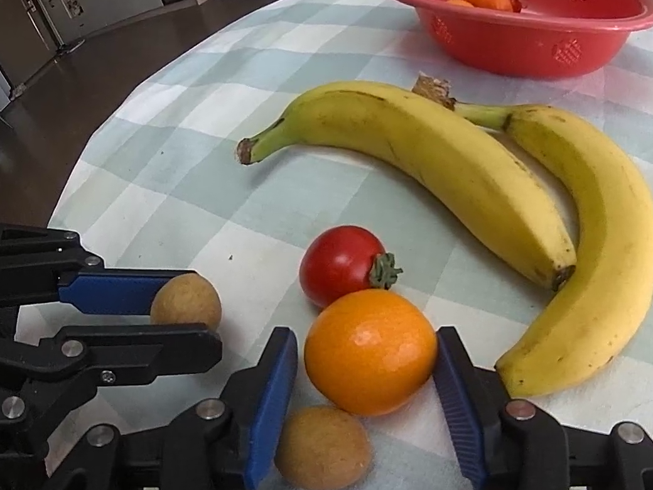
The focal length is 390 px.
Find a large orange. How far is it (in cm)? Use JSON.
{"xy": [372, 346], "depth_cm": 9.9}
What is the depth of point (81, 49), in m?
3.113
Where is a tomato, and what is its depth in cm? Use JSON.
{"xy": [344, 261], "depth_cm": 12.7}
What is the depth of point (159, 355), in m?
0.102
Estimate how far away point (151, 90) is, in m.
0.314
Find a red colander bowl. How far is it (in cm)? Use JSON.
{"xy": [574, 0], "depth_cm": 23.9}
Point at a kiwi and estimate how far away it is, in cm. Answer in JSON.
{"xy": [323, 453], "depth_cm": 9.2}
